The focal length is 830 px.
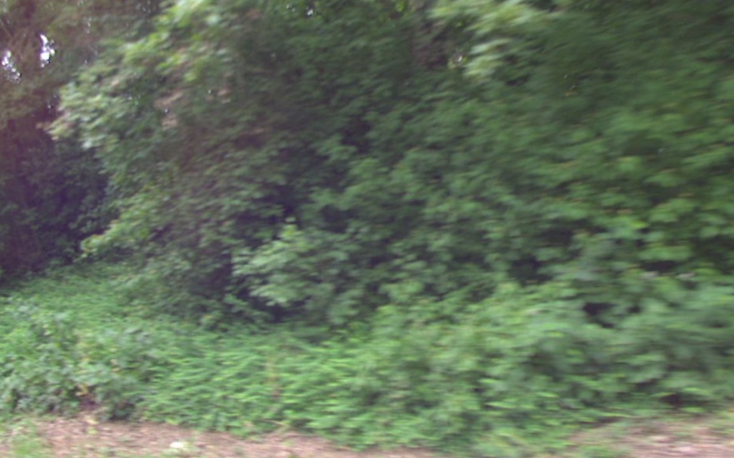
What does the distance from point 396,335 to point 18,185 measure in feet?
39.8

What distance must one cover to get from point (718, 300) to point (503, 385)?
1472mm

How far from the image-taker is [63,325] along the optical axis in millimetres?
8454

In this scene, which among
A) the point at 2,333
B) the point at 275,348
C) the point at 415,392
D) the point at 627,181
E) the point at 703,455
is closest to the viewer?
the point at 703,455

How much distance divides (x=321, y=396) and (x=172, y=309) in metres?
3.38

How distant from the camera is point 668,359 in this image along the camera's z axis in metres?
5.88

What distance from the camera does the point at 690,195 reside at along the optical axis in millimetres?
6814

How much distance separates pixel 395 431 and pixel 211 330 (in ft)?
10.5

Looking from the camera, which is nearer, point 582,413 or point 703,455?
point 703,455

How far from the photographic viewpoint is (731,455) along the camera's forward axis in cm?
520

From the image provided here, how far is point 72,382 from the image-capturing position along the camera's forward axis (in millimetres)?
8331

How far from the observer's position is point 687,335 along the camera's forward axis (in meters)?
6.00

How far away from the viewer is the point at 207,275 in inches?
341

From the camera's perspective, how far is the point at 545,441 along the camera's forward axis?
5.74 m

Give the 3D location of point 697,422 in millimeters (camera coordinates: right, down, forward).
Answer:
(2100, 1226, 5616)

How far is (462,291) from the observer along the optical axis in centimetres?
842

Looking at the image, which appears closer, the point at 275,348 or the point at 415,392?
the point at 415,392

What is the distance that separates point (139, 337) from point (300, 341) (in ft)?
5.85

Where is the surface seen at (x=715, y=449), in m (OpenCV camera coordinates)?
(2.12, 1.33, 5.37)

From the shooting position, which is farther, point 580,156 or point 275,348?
point 275,348

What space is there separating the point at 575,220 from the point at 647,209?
569 millimetres

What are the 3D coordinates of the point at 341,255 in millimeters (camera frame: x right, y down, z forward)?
(-247, 240, 7636)

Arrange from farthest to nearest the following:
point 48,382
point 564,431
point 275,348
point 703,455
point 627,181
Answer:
point 48,382 > point 275,348 > point 627,181 > point 564,431 > point 703,455
